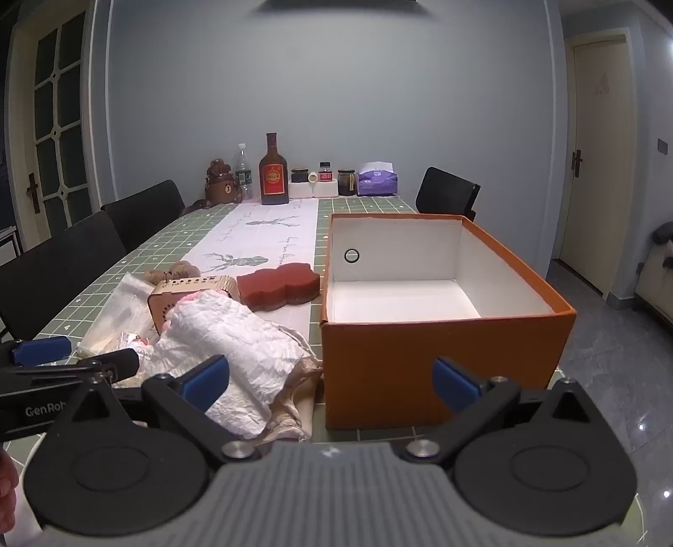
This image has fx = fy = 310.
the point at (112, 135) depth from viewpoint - 1040 millimetres
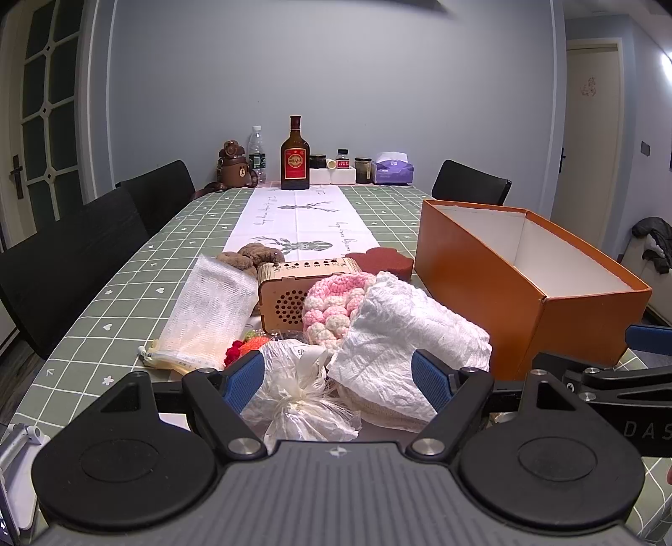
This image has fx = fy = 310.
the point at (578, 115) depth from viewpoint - 1809 millimetres
